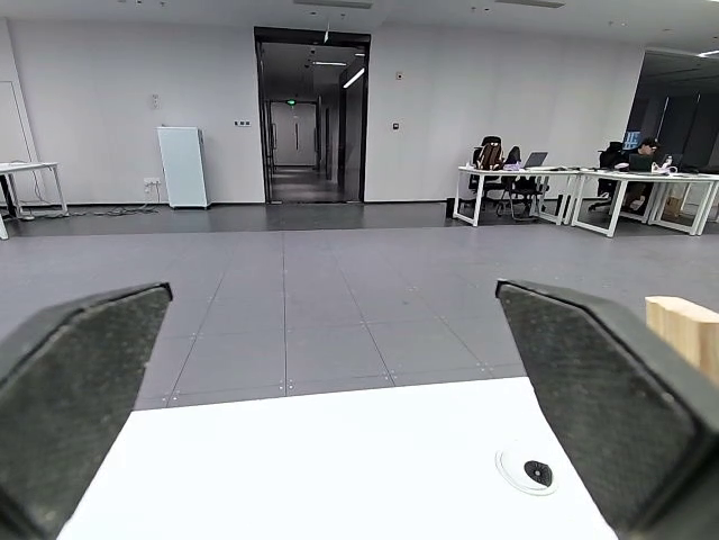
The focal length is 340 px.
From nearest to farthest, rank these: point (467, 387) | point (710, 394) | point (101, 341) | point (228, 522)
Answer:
point (710, 394), point (101, 341), point (228, 522), point (467, 387)

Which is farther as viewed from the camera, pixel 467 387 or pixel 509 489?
pixel 467 387

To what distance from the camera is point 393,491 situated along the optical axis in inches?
13.21

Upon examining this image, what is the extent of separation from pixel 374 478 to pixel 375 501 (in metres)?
0.024

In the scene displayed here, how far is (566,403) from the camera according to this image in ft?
0.228

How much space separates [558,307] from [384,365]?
5.378 feet

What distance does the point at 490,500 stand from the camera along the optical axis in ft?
1.081

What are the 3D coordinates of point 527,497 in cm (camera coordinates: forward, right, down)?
(33.1, 16.8, 21.0)

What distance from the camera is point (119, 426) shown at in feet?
0.253

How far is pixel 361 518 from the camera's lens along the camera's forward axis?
31.0cm

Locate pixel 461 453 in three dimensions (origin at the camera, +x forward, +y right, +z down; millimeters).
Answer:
(378, 119, 191)

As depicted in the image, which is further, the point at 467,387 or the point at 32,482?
the point at 467,387

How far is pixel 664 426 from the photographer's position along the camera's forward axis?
0.047 metres

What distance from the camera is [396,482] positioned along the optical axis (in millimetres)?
345

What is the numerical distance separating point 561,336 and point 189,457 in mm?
410

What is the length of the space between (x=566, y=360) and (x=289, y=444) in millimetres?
377

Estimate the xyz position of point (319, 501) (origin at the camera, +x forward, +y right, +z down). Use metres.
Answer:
(0.325, -0.033, 0.209)

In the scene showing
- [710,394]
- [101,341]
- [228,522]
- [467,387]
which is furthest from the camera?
[467,387]

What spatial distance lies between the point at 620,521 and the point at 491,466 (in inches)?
14.25

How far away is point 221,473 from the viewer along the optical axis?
0.350 m

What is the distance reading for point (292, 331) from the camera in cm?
193.2
